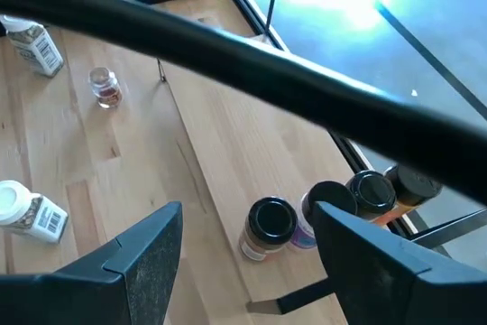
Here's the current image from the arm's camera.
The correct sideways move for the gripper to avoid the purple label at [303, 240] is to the left.
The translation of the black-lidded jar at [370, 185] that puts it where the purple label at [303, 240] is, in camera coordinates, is 57 mm left, 60 mm down and 27 mm forward.
